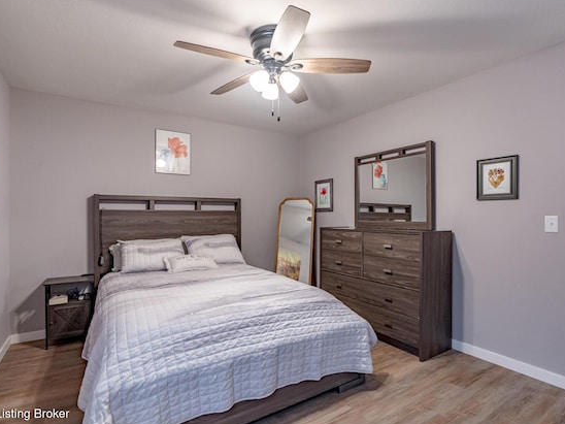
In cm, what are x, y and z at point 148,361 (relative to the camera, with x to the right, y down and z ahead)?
(-65, 73, 155)

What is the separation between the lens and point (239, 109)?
12.0ft

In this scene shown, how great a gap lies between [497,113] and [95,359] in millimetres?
3310

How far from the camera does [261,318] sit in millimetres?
1933

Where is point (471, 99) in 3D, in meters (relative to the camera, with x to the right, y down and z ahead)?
(1.66, -0.99, 2.78)

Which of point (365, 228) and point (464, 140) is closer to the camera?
point (464, 140)

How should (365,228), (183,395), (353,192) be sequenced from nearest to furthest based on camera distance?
(183,395) → (365,228) → (353,192)

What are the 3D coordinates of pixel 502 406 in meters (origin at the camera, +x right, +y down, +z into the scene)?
(1.42, 1.25, 2.03)

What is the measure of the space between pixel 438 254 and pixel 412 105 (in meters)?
1.54

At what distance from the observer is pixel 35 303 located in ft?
10.4

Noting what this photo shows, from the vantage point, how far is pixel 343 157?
4.13 meters

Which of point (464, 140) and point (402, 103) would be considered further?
point (402, 103)

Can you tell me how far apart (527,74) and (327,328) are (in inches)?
96.1

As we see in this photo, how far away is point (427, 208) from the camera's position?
3.10 m

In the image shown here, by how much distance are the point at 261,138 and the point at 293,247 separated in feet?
5.28

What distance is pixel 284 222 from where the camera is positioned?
456cm

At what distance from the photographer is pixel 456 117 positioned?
114 inches

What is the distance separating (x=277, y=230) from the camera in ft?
15.1

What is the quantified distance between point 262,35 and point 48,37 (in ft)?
4.88

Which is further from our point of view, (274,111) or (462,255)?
(274,111)

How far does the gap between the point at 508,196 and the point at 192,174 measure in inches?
130

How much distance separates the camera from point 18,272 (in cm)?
308

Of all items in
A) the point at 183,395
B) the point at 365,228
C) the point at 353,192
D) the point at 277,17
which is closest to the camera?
the point at 183,395
